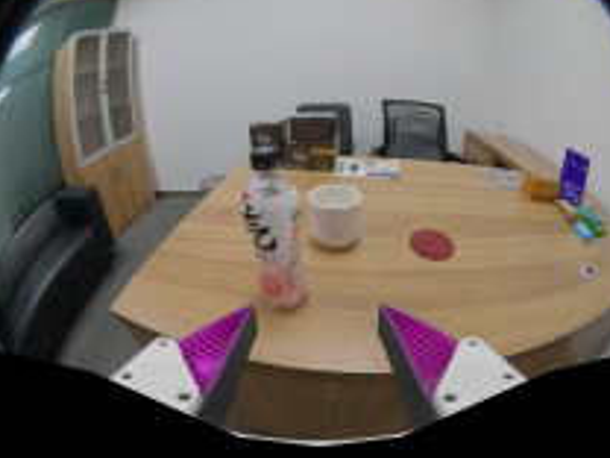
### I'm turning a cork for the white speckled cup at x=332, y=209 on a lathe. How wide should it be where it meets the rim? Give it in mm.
83

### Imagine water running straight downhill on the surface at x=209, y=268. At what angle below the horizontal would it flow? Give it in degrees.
0

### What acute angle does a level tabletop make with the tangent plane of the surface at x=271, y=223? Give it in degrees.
86

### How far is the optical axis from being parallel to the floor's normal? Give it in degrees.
56

